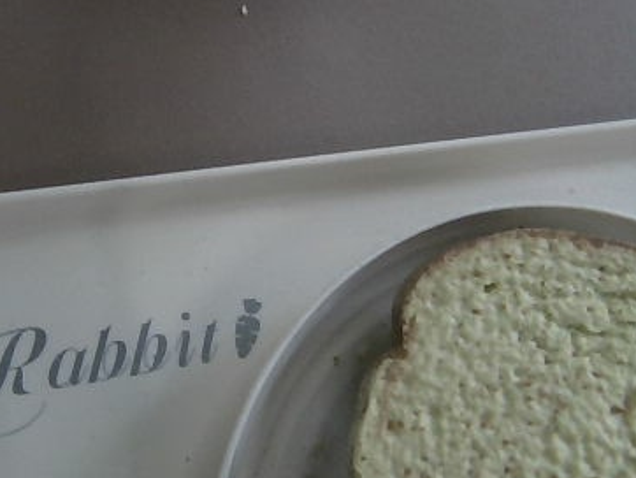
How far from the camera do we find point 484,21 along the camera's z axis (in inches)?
11.29

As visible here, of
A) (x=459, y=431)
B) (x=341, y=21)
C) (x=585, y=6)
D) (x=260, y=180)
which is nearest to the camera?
(x=459, y=431)

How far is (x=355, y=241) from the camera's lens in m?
0.252

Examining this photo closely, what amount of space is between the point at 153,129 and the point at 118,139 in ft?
0.037

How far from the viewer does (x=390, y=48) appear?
27.4 cm

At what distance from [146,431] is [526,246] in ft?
0.371

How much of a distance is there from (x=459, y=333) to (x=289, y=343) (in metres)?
0.048

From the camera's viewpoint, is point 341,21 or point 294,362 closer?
point 294,362

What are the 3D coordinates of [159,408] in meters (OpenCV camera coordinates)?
(-0.044, 0.047, 0.225)

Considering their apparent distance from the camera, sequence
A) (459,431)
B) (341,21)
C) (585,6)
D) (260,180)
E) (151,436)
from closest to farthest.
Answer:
(459,431) → (151,436) → (260,180) → (341,21) → (585,6)

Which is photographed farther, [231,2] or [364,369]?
[231,2]

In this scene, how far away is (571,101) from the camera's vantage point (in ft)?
0.944

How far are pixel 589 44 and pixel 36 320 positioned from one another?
21.0 cm

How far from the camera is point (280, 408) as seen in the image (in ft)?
0.750

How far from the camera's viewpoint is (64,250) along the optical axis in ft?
0.746

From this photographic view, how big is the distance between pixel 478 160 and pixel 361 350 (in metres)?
0.075

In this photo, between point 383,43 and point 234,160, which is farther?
point 383,43

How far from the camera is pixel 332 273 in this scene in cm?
24.7

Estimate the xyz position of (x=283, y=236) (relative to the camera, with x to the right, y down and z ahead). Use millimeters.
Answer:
(-10, -1, 246)

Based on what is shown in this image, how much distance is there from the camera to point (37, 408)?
216 mm

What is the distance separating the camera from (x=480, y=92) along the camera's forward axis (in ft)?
0.916

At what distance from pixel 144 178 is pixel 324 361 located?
0.241ft

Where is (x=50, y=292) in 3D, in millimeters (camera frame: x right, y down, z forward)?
(-75, 15, 223)
